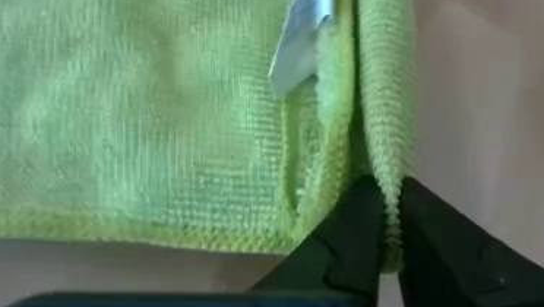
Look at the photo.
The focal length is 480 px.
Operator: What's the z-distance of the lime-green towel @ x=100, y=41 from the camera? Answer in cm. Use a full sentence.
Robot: The distance between the lens and the lime-green towel @ x=100, y=41 is 12.7 cm.
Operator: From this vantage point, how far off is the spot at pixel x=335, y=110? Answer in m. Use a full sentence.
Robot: Along the camera's viewing axis, the spot at pixel x=335, y=110 is 0.111 m out.
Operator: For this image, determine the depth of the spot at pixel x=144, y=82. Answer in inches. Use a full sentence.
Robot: The estimated depth of the spot at pixel x=144, y=82 from the camera is 5.0 in.
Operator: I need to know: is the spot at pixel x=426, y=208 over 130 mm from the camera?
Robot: no
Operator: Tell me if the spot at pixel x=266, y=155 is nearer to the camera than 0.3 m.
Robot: yes
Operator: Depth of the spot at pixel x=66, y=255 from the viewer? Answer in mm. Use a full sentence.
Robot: The range from the camera to the spot at pixel x=66, y=255 is 122 mm.
